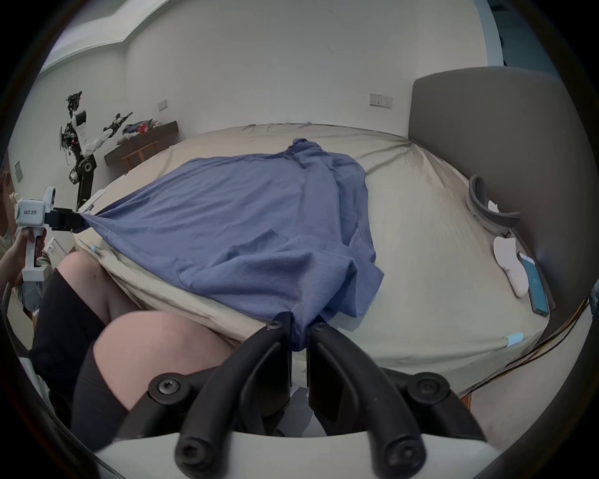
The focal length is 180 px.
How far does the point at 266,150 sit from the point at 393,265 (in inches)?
23.55

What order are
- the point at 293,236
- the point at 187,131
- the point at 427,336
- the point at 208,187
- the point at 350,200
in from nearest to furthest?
the point at 427,336 → the point at 293,236 → the point at 350,200 → the point at 208,187 → the point at 187,131

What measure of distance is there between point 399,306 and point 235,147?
814 millimetres

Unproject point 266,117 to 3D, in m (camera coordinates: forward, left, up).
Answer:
(1.245, 0.278, 1.034)

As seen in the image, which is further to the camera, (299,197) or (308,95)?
(308,95)

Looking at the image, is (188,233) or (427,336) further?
(188,233)

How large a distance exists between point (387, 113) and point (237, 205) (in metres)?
1.39

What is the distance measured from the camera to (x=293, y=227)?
256 millimetres

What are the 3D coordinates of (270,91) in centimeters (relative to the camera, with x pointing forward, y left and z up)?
(108.5, 23.5, 119.3)

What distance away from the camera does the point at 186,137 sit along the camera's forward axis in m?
1.46

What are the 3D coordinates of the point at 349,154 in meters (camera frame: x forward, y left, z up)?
(0.549, -0.172, 0.294)

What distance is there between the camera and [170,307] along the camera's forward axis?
0.556 feet

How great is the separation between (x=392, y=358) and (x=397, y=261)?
126 mm

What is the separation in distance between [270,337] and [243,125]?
1.71 m

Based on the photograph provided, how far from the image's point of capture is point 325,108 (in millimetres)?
1117

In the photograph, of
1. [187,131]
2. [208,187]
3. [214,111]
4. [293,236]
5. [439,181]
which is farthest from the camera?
[187,131]

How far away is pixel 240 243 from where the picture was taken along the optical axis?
235 millimetres

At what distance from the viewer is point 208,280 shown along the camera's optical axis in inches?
6.65

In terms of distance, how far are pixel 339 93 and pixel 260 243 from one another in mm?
1399

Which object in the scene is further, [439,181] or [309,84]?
[309,84]

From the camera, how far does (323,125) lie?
116.6 cm

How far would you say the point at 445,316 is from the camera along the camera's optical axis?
14.9cm

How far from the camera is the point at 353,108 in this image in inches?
42.06
